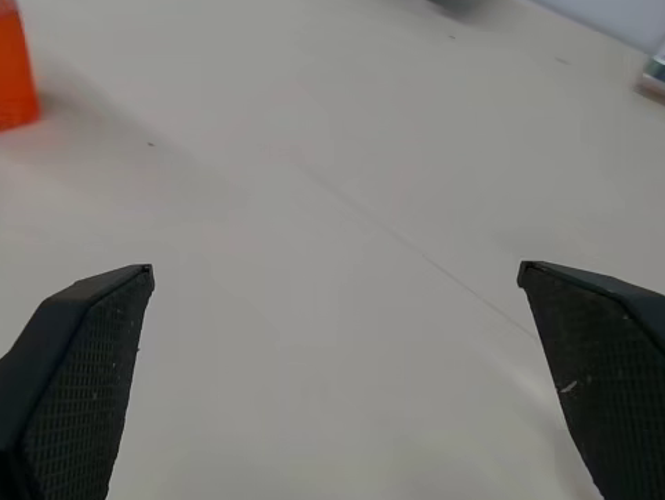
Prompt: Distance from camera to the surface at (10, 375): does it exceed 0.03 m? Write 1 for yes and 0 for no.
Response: 1

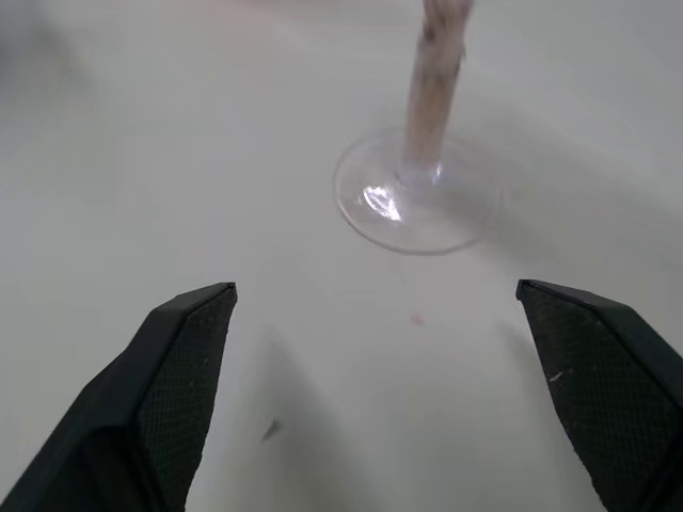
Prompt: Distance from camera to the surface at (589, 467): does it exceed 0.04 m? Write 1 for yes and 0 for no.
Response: 1

